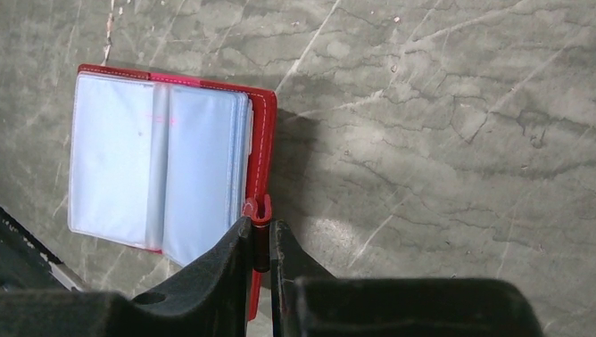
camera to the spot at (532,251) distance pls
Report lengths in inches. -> 5.4 in
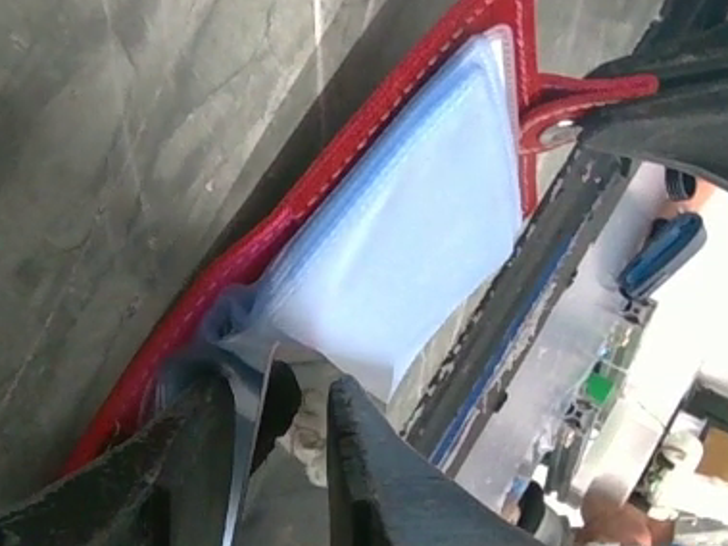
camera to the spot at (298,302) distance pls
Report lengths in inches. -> 5.6 in
